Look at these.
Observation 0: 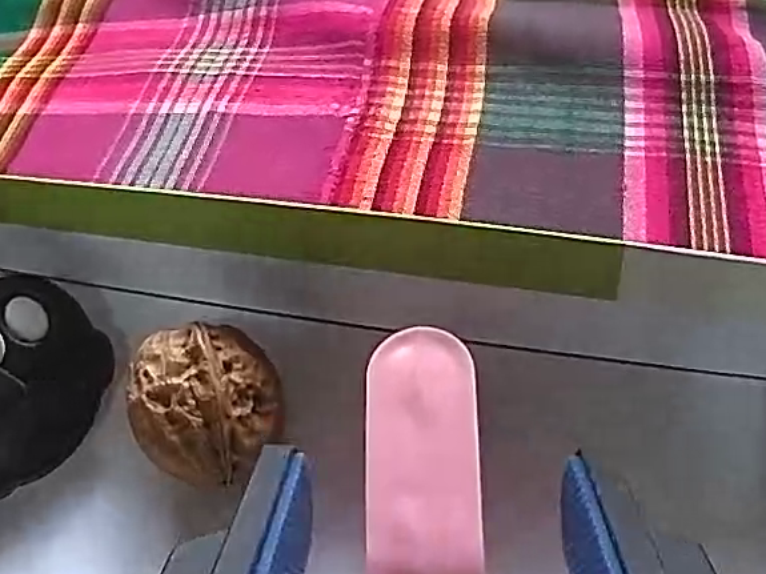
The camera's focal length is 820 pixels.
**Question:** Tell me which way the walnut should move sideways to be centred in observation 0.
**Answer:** Right.

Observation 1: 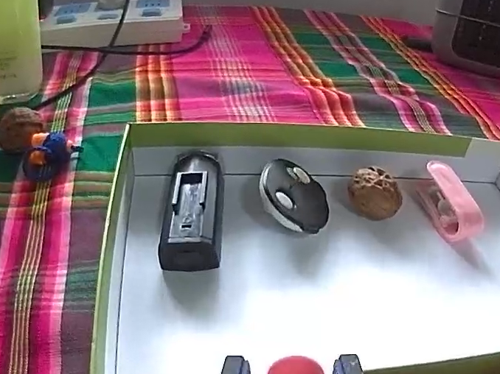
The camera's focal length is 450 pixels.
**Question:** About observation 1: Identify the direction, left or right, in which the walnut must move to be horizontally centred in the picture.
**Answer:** Left.

